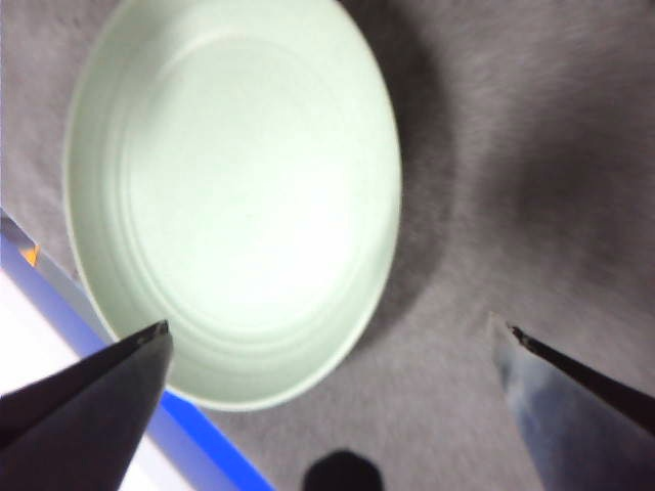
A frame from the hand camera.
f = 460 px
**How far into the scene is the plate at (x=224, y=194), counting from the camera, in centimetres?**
22.9 centimeters

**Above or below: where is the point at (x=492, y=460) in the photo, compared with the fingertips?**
below

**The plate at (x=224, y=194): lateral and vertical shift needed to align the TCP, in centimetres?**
left by 5.5 centimeters, up by 1.2 centimeters

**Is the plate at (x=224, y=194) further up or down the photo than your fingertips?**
up

